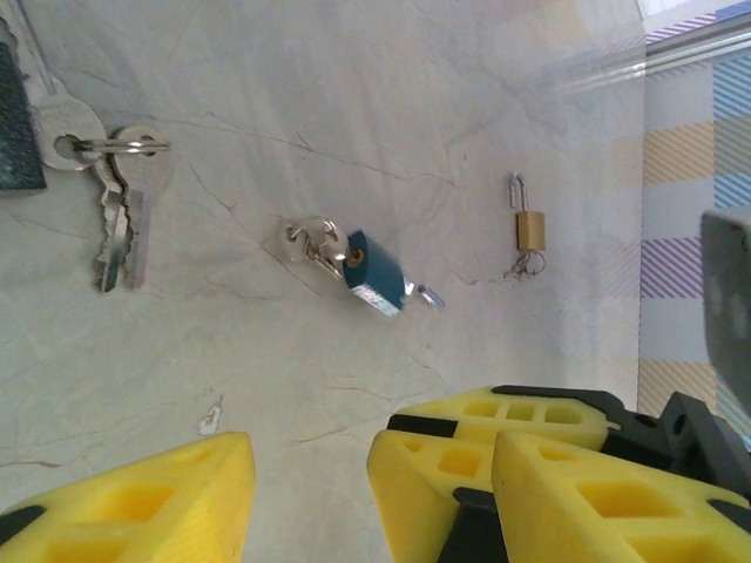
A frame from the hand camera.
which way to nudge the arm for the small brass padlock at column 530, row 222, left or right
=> right
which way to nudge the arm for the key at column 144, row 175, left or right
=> left
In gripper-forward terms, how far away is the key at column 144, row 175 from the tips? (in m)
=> approx. 0.047 metres
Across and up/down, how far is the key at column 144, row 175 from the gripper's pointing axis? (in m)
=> left 0.057 metres, up 0.046 metres
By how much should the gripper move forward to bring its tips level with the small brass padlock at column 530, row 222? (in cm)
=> approx. 20.7 centimetres
